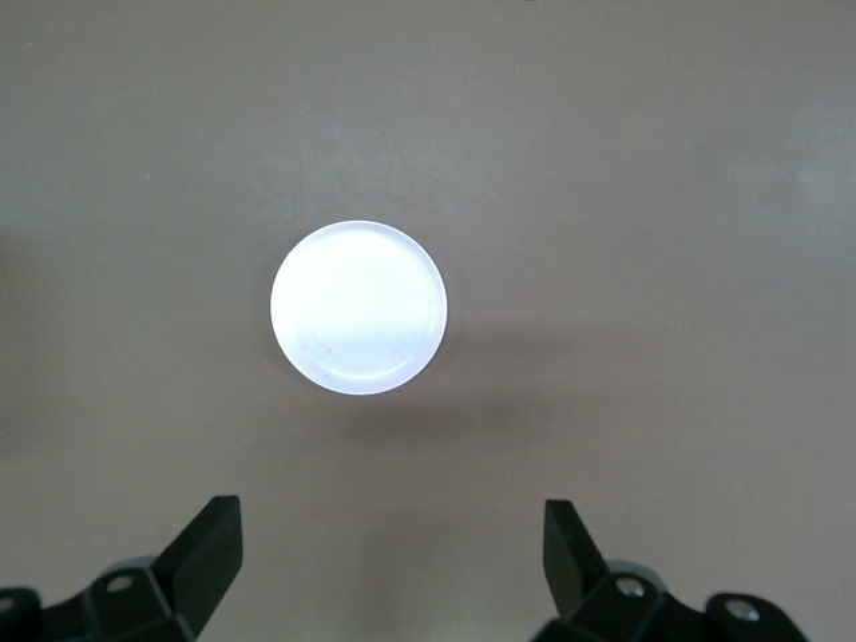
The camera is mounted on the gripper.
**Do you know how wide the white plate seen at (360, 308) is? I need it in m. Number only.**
0.188

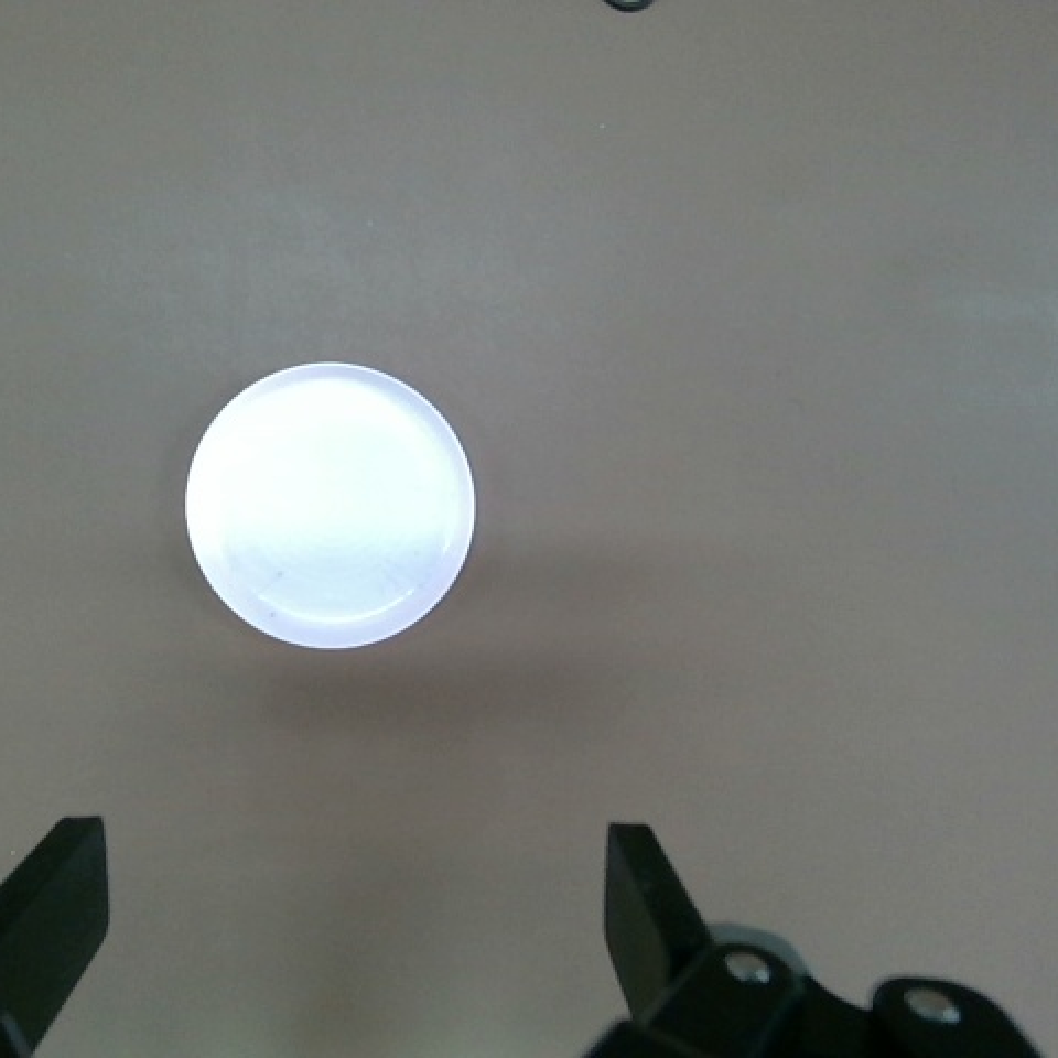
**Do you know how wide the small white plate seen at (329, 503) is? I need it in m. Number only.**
0.187

